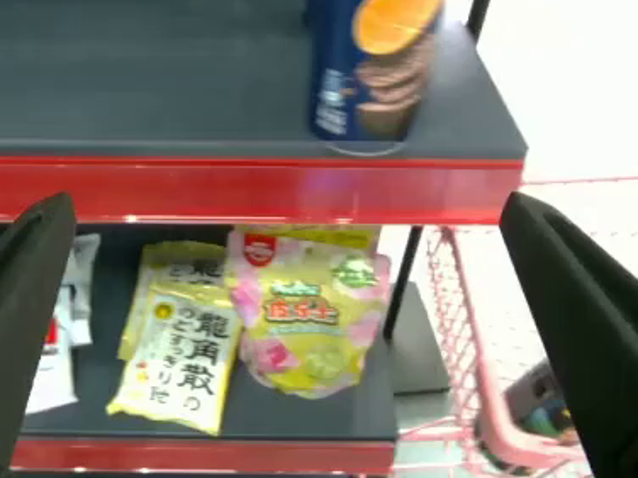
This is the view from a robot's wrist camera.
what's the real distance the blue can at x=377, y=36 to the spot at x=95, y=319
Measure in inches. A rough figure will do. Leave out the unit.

23

